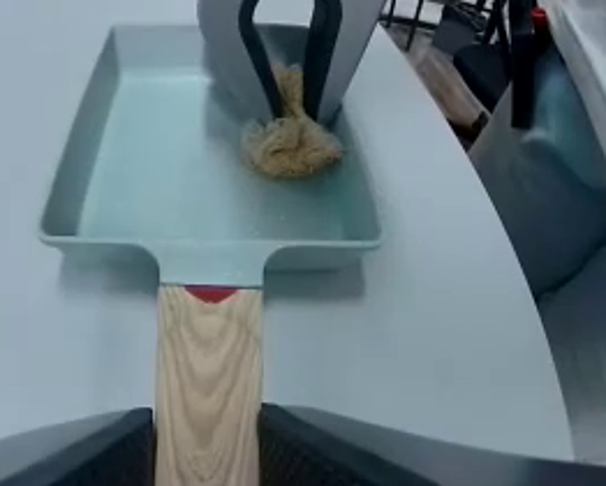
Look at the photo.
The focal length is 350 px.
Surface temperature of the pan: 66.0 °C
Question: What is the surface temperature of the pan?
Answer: The surface temperature of the pan is 66.0 °C.

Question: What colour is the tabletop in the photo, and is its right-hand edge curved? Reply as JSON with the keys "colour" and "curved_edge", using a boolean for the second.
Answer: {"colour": "white", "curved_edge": true}

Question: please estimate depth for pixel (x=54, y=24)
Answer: 24.2 centimeters

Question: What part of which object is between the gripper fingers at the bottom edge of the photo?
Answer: The pan's wooden handle

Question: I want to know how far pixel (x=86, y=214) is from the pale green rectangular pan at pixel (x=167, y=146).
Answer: 6.8 centimeters

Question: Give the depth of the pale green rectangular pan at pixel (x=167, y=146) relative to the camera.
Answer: 20.1 centimeters

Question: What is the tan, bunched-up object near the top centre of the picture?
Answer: A fibre scrubber

